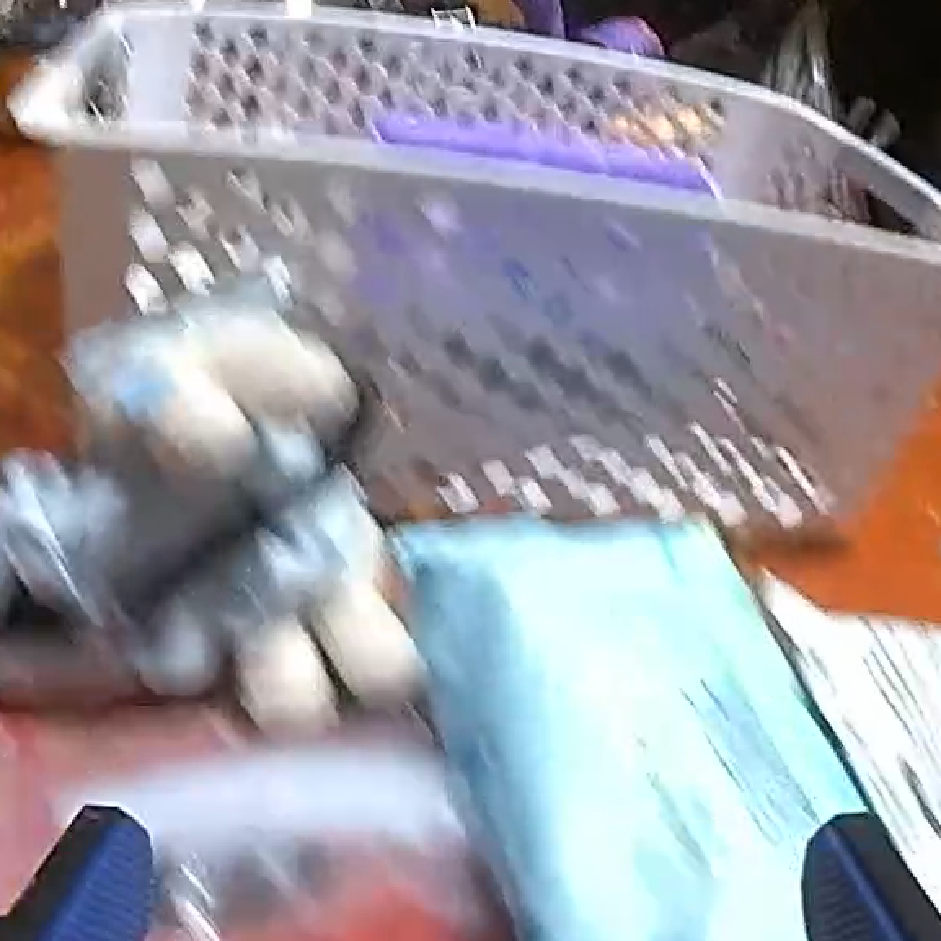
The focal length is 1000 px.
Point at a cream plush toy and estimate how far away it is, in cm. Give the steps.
Pixel: (207, 540)
Opposite edges: (96, 329), (179, 695)
Size in the image = √((179 − 96)² + (695 − 329)²) = 375 px
Real size ≈ 8.5 cm
Distance from the camera = focal length × real size ÷ size in the image = 1000 × 8.5 ÷ 375 = 22.7 cm
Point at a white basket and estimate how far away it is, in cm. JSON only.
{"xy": [569, 341], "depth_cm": 26.1}
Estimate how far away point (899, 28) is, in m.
0.968
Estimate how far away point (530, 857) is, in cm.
19.2
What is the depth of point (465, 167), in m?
0.221
